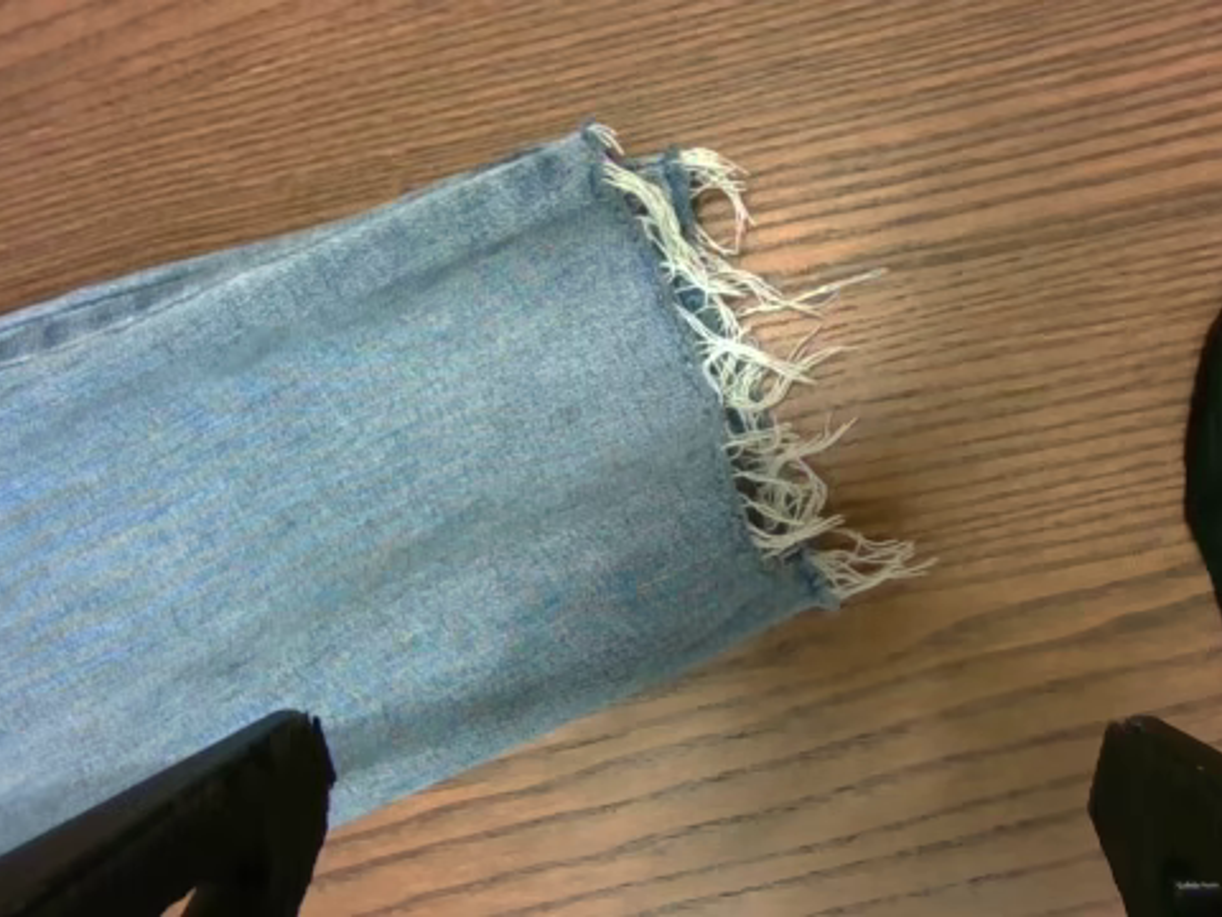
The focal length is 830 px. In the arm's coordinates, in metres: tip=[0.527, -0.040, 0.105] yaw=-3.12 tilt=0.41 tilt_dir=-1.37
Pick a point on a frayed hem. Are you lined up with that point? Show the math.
Frayed hem: at (856, 561)
Going straight down, the gripper lands at: (745, 588)
Offset right in the image ≈ 0.026 m
Offset up in the image ≈ 0.006 m
Image right, in the arm's axes = (cos(yaw), sin(yaw)) = (cos(-3.12), sin(-3.12)) = (-1.000, -0.022)
Image up, in the arm's axes = (-sin(yaw), cos(yaw)) = (0.022, -1.000)
Move = offset right × image right + offset up × image up = 0.026 × (-1.000, -0.022) + 0.006 × (0.022, -1.000) = (-0.026, -0.007) m
Target = tip + move = (0.527, -0.040) + (-0.026, -0.007) = (0.501, -0.047) m
Length of the move = √((-0.026)² + (-0.007)²) = 0.027 m
Lined up (within 0.02 m)? 0.027 ≥ 0.02, so no
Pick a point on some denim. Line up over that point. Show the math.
Denim: at (319, 480)
Going straight down, the gripper lands at: (745, 588)
Offset right in the image ≈ -0.112 m
Offset up in the image ≈ 0.023 m
Image right, in the arm's axes = (cos(yaw), sin(yaw)) = (cos(-3.12), sin(-3.12)) = (-1.000, -0.022)
Image up, in the arm's axes = (-sin(yaw), cos(yaw)) = (0.022, -1.000)
Move = offset right × image right + offset up × image up = -0.112 × (-1.000, -0.022) + 0.023 × (0.022, -1.000) = (0.113, -0.021) m
Target = tip + move = (0.527, -0.040) + (0.113, -0.021) = (0.640, -0.061) m
Length of the move = √(0.113² + (-0.021)²) = 0.115 m
Lined up before the move (within 0.02 m)? 0.115 ≥ 0.02, so no
